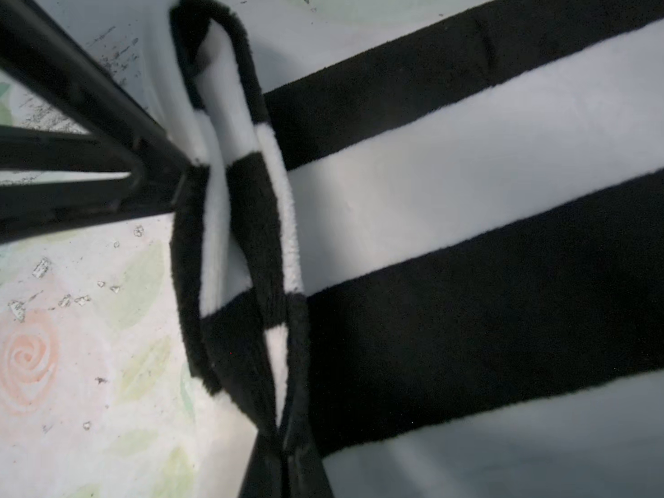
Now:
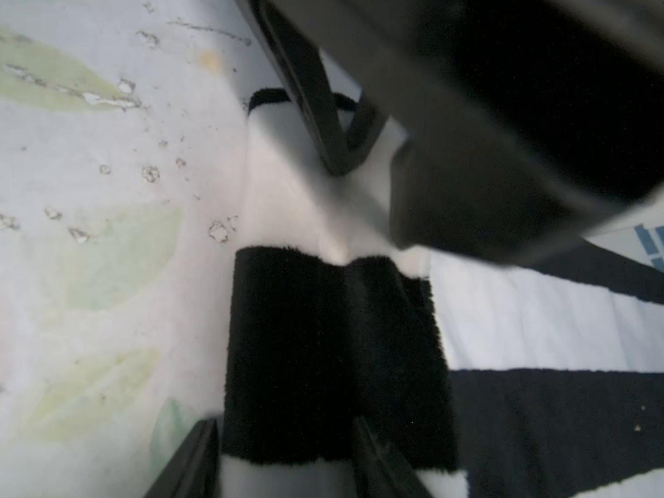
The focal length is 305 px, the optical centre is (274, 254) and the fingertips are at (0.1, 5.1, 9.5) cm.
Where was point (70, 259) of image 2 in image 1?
[115, 303]
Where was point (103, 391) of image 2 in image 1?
[148, 368]
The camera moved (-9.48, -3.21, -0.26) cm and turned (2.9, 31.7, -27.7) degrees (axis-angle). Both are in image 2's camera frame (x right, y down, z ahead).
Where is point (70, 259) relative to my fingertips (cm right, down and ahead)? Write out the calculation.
In image 1: (115, 303)
Lens distortion: small
With the camera's turn undone = (115, 303) rotated by (-2.9, -31.7, 27.7) degrees = (-248, 159)
Shift in x = -248 - 70 = -318 px
Pixels from centre = -248 - 274 = -522 px
Depth = (focal length · move right - pixels from centre · move ahead) / shift = (305 · (-9.48) - (-522) · (-0.26)) / (-318) = (-2891.4 - 135.72) / (-318) = -3027.12 / (-318) = 9.5 cm
Right of the camera = (x - centre x) · depth / focal length = (70 - 274) · 9.5 / 305 = -6.4 cm
Down from the camera = (y - centre y) · depth / focal length = (259 - 254) · 9.5 / 305 = 0.2 cm
Offset = (right, down, depth) - fingertips = (-6.4, 0.2, 9.5) - (0.1, 5.1, 9.5) = (-6.5, -4.9, 0.0) cm
Between the fingers? no
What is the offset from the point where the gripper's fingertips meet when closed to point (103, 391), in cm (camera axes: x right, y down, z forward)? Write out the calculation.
In image 1: (148, 368)
Lens distortion: small
With the camera's turn undone = (148, 368) rotated by (-2.9, -31.7, 27.7) degrees = (-239, 287)
Shift in x = -239 - 103 = -342 px
Pixels from centre = -239 - 274 = -513 px
Depth = (focal length · move right - pixels from centre · move ahead) / shift = (305 · (-9.48) - (-513) · (-0.26)) / (-342) = (-2891.4 - 133.38) / (-342) = -3024.78 / (-342) = 8.8 cm
Right of the camera ≈ -5.0 cm
Down from the camera ≈ 3.7 cm
Offset = (right, down, depth) - fingertips = (-5.0, 3.7, 8.8) - (0.1, 5.1, 9.5) = (-5.1, -1.4, -0.7) cm
Between the fingers? no
